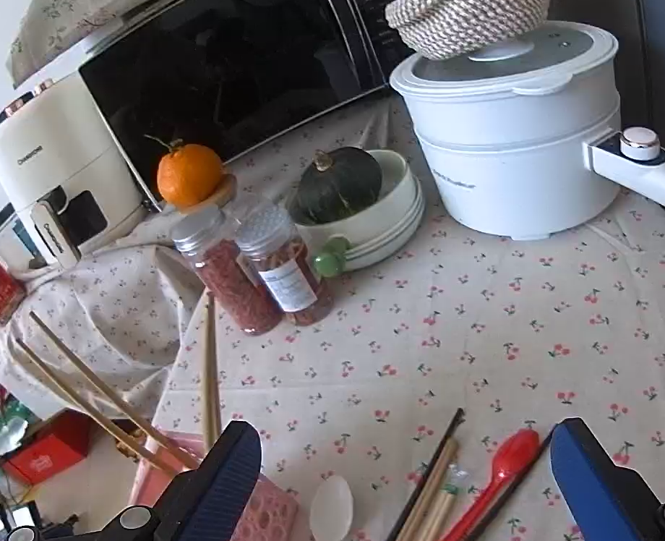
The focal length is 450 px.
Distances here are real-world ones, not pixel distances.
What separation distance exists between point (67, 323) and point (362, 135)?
0.583 meters

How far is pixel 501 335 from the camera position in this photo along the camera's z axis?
361 mm

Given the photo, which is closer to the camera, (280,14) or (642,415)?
(642,415)

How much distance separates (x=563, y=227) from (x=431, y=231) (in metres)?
0.155

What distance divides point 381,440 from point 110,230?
56.8cm

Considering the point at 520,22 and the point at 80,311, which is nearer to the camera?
the point at 520,22

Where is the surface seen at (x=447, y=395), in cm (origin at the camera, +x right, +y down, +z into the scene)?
(9.1, 10.2, 34.2)

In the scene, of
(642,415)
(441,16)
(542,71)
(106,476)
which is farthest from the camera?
(106,476)

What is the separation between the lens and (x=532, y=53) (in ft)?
1.181

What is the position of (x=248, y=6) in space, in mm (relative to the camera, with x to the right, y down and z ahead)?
(-123, -344, 505)

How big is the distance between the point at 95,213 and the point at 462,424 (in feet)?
2.074

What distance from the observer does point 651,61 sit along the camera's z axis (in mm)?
381

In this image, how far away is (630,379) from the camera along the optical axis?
275mm

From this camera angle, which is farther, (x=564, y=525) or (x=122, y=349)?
(x=122, y=349)

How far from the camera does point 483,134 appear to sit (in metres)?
0.360

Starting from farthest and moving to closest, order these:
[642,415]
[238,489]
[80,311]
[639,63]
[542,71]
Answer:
[80,311] > [639,63] > [542,71] > [642,415] > [238,489]

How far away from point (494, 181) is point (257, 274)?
252 millimetres

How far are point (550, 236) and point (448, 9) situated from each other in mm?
251

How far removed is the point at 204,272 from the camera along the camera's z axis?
0.443 m

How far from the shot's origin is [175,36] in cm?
50.3

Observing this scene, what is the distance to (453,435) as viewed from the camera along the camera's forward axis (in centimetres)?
31.3

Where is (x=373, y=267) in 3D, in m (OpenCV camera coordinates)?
(0.046, -0.003, 0.500)

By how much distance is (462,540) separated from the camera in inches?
9.60
